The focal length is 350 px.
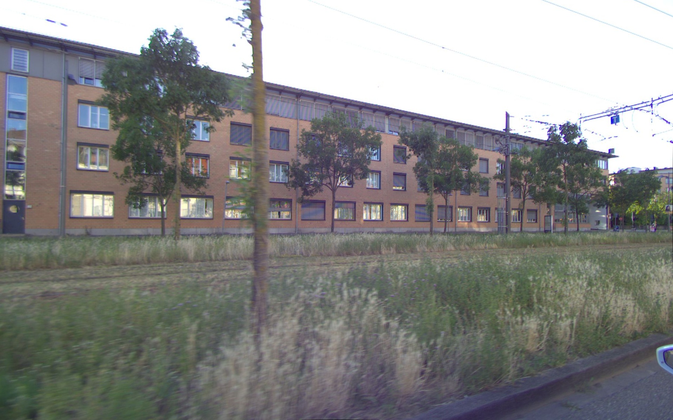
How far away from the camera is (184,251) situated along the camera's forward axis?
423 inches

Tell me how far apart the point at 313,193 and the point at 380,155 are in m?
9.55

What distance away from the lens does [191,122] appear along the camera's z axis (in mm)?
14124

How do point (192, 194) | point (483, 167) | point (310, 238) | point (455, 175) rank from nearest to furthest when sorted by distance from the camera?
point (310, 238) → point (192, 194) → point (455, 175) → point (483, 167)

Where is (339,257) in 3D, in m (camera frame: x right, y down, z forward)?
(0.00, 1.36, 10.96)

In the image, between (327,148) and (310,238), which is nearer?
(310,238)

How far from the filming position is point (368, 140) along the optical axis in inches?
1108

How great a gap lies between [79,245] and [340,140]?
944 inches

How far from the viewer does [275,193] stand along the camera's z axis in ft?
111

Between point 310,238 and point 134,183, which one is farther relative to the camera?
point 134,183

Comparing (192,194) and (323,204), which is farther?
(323,204)

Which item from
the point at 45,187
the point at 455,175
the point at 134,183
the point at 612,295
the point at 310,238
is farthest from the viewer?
the point at 455,175

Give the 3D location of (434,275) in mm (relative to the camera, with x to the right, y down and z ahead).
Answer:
(1513, 959, 5494)

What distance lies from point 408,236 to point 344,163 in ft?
57.5

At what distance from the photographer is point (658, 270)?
6191 millimetres

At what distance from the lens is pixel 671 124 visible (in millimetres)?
15594

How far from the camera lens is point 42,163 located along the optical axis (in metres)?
25.1

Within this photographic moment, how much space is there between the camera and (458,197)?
46.3 meters

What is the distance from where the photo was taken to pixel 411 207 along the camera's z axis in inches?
1661

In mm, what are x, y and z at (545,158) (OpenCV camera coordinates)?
(14723, -3691, 24598)

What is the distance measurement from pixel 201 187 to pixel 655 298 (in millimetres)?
30731

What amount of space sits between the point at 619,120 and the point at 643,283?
42.1 ft

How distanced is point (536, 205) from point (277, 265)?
56687 millimetres
